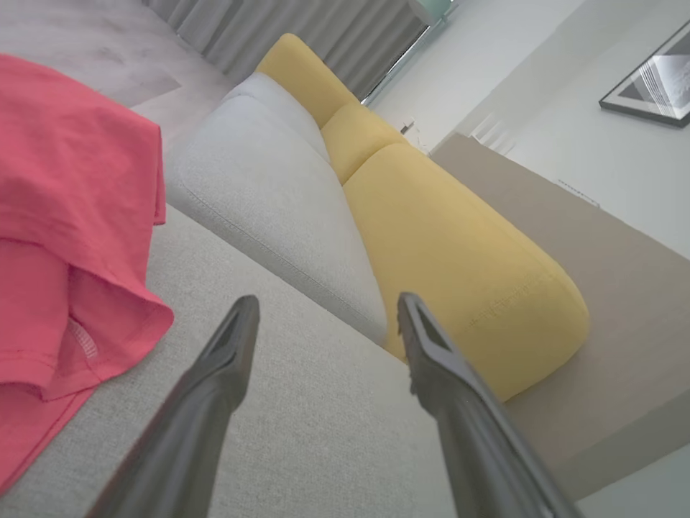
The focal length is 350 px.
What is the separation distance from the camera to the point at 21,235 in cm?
17.3

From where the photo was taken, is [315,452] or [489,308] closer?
[315,452]

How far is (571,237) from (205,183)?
3.229 feet

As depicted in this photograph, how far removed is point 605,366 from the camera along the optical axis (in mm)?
773

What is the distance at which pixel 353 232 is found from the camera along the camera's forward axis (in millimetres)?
1017

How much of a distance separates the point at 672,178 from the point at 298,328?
1.41 meters

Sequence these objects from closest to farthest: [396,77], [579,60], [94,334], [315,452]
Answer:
[94,334]
[315,452]
[579,60]
[396,77]

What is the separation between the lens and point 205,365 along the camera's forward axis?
0.08m

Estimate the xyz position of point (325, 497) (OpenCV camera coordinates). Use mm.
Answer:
(-15, 180, 254)

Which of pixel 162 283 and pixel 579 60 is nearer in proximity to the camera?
pixel 162 283

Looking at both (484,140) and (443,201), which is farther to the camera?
(484,140)

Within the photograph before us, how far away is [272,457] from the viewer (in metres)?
0.24

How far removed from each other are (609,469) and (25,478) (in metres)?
1.05

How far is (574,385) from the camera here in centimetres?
79.4

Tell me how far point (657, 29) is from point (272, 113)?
1.77 meters

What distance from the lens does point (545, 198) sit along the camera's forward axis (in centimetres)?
117.8

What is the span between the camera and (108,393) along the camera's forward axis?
194 mm

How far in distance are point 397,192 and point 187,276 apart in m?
1.00

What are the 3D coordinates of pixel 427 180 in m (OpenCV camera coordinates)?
(0.266, -0.253, 1.171)

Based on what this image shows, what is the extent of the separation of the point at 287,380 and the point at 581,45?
221.3 cm

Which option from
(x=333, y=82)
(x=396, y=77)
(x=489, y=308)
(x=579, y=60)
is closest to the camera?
(x=489, y=308)

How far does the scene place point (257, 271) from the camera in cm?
44.2

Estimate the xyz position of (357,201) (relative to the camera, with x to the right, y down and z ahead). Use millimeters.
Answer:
(49, -228, 1430)
